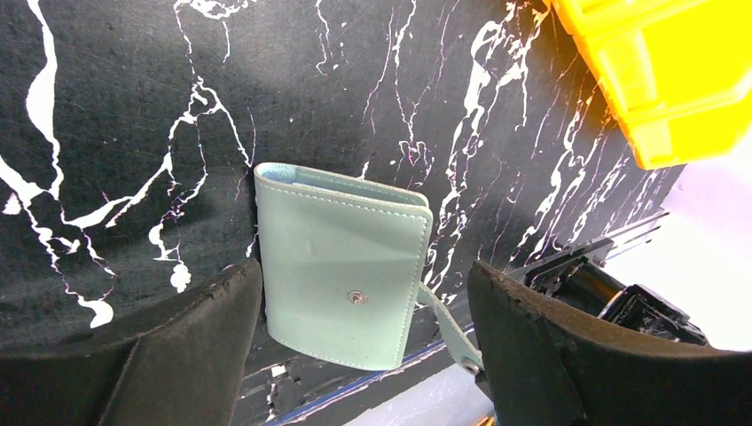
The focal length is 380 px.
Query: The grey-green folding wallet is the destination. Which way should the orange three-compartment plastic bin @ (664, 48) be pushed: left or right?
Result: left
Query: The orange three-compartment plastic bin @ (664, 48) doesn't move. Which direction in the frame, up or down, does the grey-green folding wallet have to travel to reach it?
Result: up
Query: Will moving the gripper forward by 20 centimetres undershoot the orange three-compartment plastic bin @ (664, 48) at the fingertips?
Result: no
